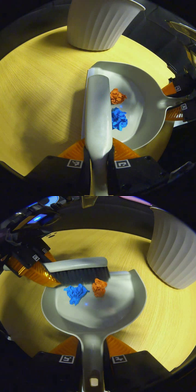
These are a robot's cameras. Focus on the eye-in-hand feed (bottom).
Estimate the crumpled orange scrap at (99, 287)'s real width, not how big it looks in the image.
~2.8cm.
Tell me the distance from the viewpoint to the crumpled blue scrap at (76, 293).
~17.4cm.
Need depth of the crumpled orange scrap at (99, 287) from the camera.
~16.7cm.
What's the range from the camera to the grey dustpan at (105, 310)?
~15.9cm.
